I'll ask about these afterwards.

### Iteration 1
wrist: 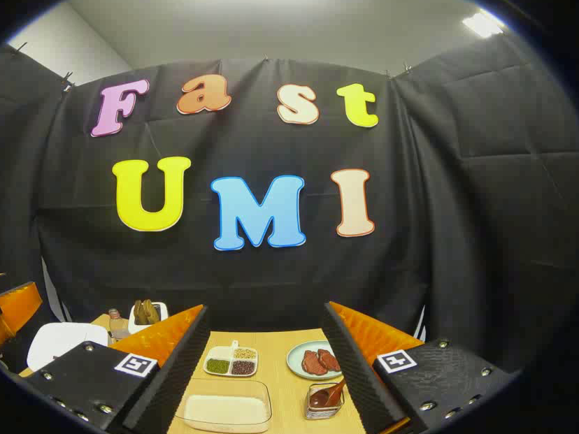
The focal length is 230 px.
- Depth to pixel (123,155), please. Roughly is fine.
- 74 cm.

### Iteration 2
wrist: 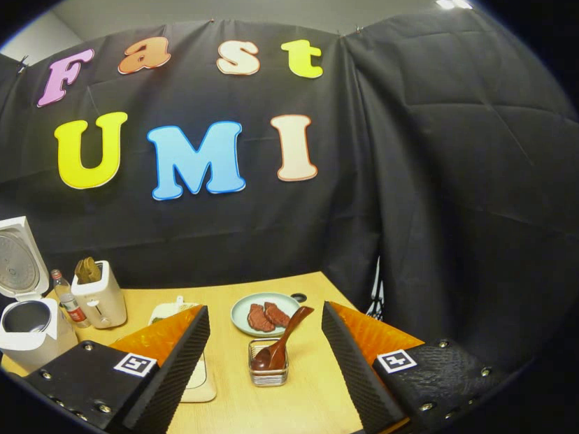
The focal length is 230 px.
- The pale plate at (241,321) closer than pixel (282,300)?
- Yes.
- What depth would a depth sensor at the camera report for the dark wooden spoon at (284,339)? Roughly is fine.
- 35 cm.
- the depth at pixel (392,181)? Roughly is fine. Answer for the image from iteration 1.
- 97 cm.
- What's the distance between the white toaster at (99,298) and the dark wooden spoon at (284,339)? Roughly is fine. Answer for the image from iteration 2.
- 47 cm.
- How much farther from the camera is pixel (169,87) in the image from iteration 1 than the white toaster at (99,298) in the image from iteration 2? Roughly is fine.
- 40 cm.
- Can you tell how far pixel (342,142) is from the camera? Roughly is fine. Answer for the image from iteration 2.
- 93 cm.
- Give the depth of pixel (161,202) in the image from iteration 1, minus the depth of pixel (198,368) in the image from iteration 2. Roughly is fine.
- 40 cm.
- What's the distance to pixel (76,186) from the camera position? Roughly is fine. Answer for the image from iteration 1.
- 64 cm.
